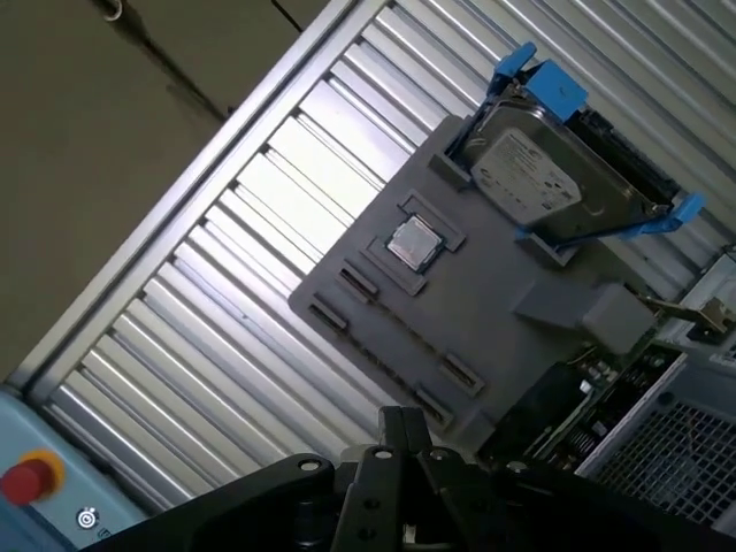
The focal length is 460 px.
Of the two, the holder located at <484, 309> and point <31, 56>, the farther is point <31, 56>.
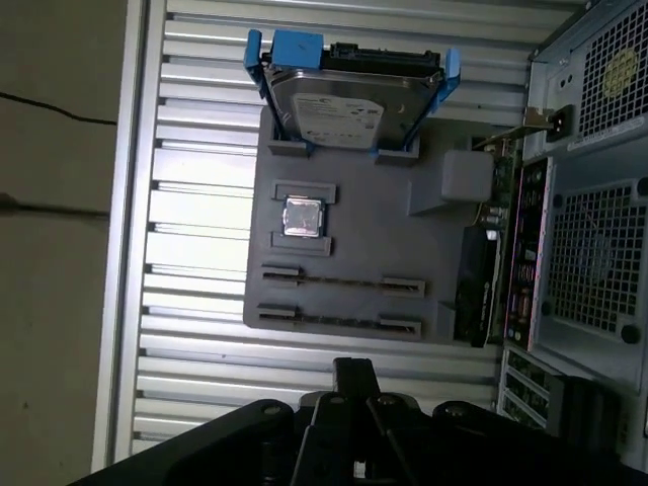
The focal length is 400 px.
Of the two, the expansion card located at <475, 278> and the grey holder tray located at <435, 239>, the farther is the grey holder tray.
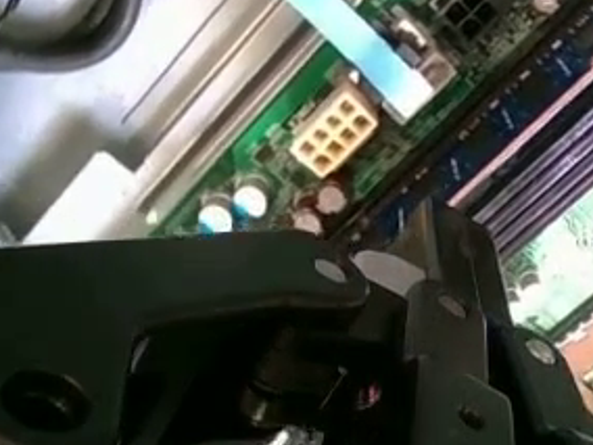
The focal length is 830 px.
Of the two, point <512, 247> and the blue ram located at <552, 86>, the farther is point <512, 247>.
